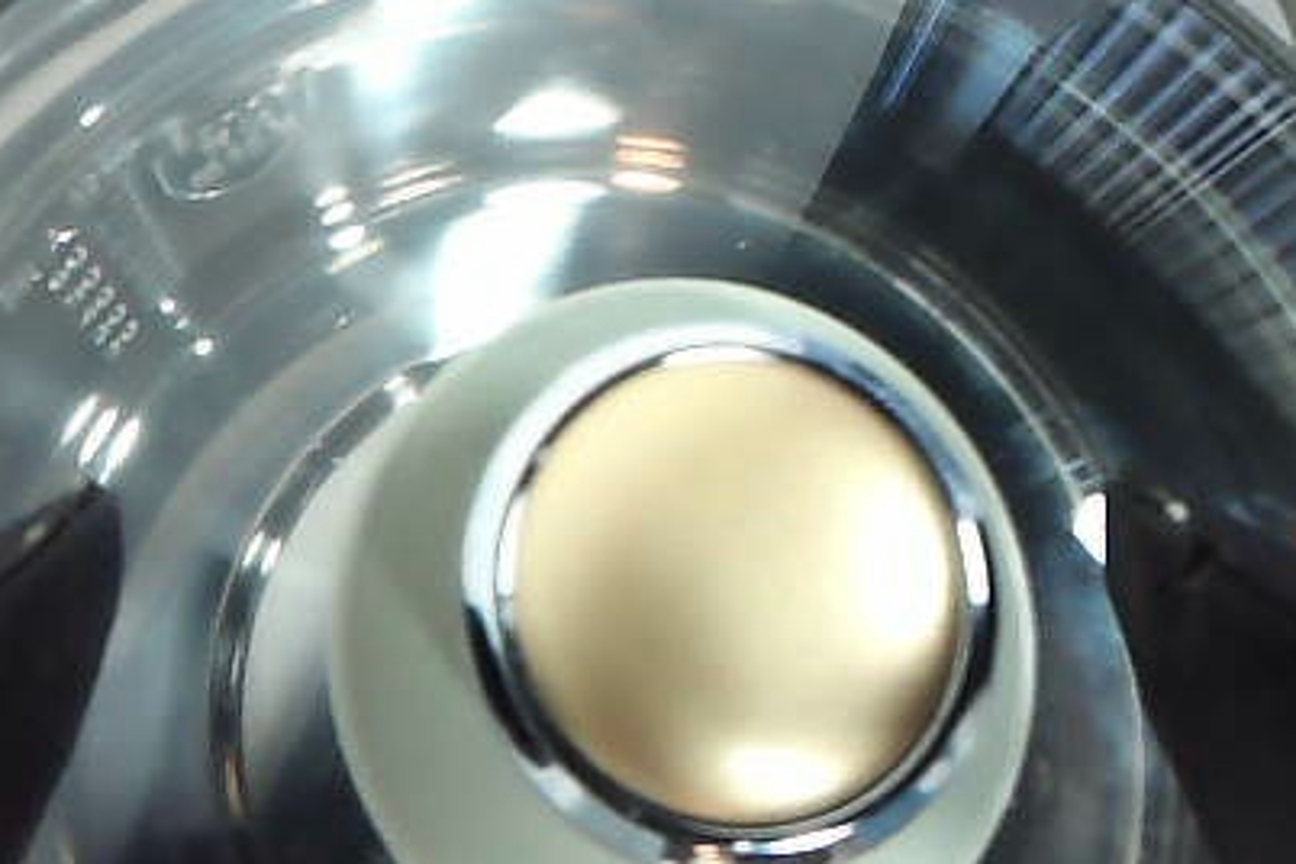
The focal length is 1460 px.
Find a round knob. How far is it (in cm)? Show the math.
Pixel: (736, 578)
Edges: (739, 353), (739, 826)
Size in the image = 826 - 353 = 473 px
Actual size ≈ 4.0 cm
Depth = focal length · actual size / size in the image = 1460 · 4.0 / 473 = 12.3 cm
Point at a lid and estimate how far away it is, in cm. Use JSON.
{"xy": [407, 72], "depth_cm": 23.1}
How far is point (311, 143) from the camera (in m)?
0.230
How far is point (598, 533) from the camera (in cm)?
12.8
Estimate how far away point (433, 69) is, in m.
0.233
